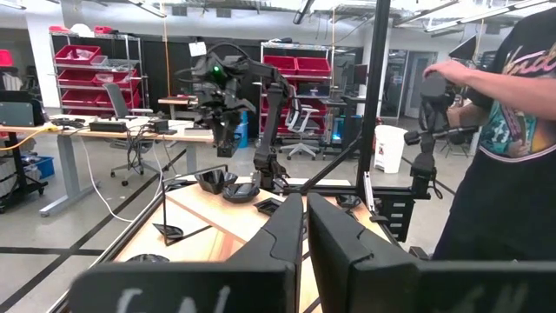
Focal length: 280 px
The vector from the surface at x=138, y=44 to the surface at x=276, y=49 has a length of 2.26 meters.
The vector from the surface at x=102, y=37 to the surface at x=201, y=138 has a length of 3.67 meters.
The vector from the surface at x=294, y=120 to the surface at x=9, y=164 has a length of 3.36 meters.
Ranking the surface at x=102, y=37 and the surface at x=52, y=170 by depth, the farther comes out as the surface at x=102, y=37.
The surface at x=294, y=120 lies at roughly 4.44 meters from the camera.
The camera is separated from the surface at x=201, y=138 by 2.17 meters.
